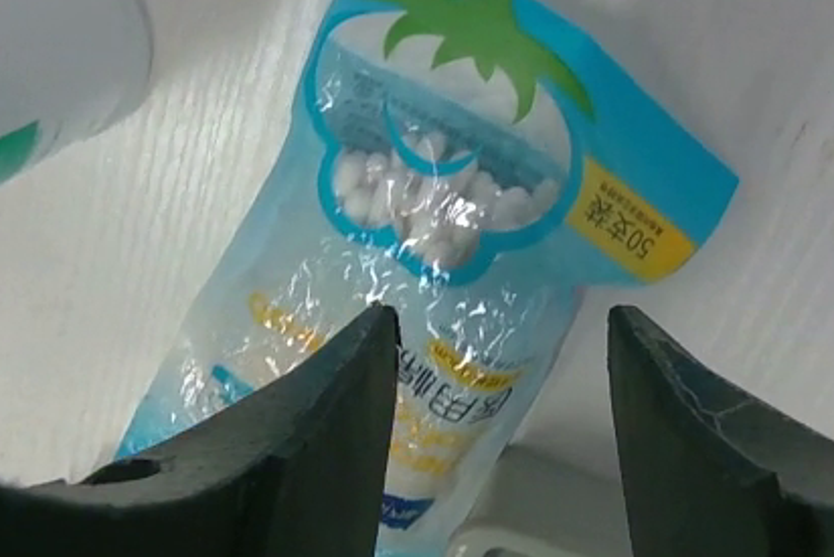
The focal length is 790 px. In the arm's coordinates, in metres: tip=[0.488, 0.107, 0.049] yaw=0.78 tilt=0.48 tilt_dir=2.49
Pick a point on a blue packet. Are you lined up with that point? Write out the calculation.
Blue packet: pixel (450, 270)
Spot straight below the gripper: (507, 286)
Error right in the image ≈ -0.012 m
Error up in the image ≈ 0.002 m
Image right, in the arm's axes = (cos(yaw), sin(yaw)) = (cos(0.78), sin(0.78)) = (0.711, 0.703)
Image up, in the arm's axes = (-sin(yaw), cos(yaw)) = (-0.703, 0.711)
Move = error right × image right + error up × image up = -0.012 × (0.711, 0.703) + 0.002 × (-0.703, 0.711) = (-0.010, -0.007) m
Target = tip + move = (0.488, 0.107) + (-0.010, -0.007) = (0.478, 0.100) m
Distance to move = √((-0.010)² + (-0.007)²) = 0.012 m
Lined up (within 0.02 m)? 0.012 < 0.02, so yes
